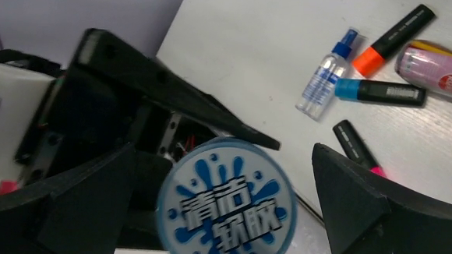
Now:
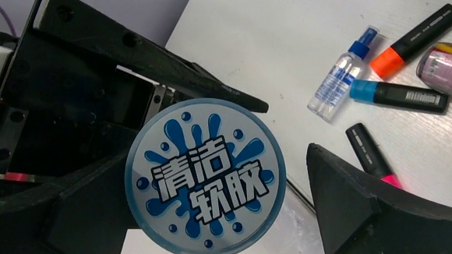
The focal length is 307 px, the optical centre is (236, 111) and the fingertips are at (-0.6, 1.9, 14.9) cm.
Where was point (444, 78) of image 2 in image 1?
[420, 73]
